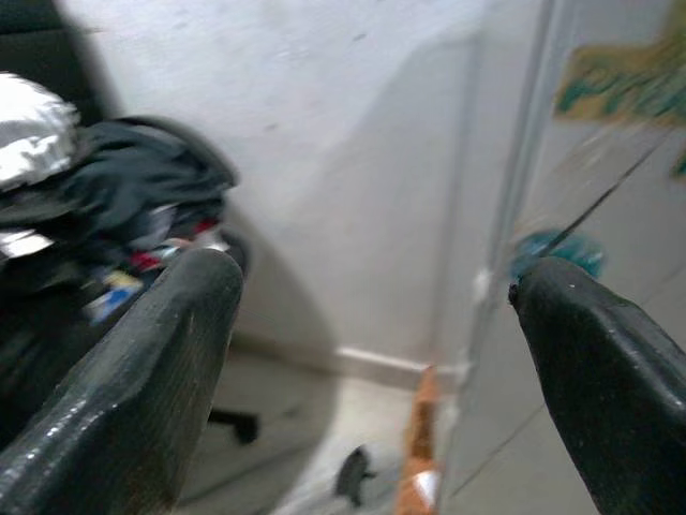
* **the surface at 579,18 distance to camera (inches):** 11
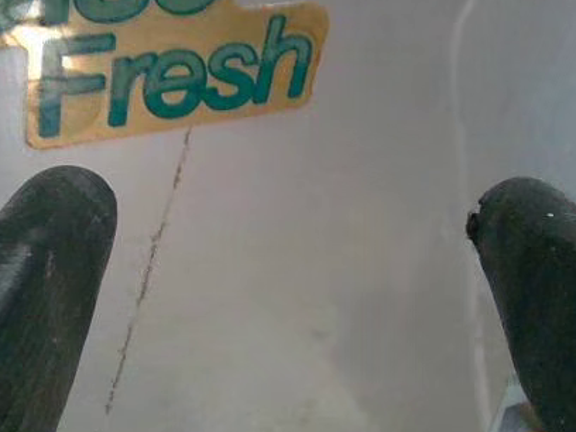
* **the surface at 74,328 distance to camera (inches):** 3
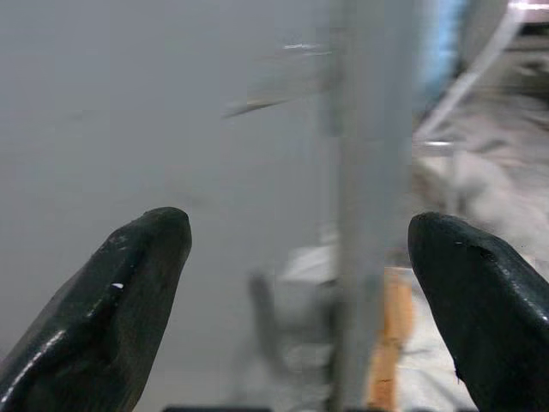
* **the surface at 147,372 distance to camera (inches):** 3
